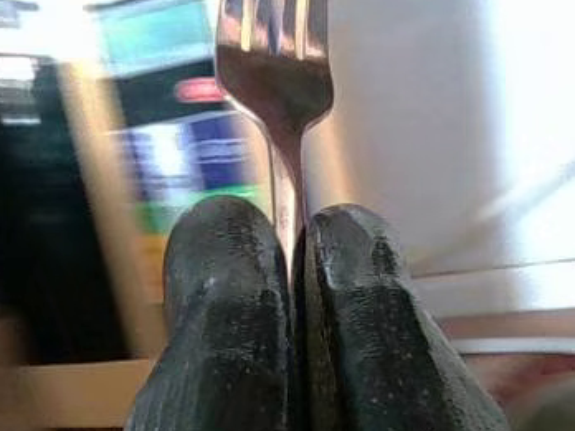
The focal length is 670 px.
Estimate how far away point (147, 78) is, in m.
0.354
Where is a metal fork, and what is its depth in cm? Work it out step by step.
Location: (271, 71)
Endpoints: (217, 75), (329, 70)
Size in pixels = sqrt((329 - 217)**2 + (75 - 70)**2) = 112 px
Real size ~ 2.2 cm
Depth = focal length * real size / size in pixels = 670 * 2.2 / 112 = 13.2 cm
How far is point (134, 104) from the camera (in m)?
0.359
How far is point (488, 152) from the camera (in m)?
0.483
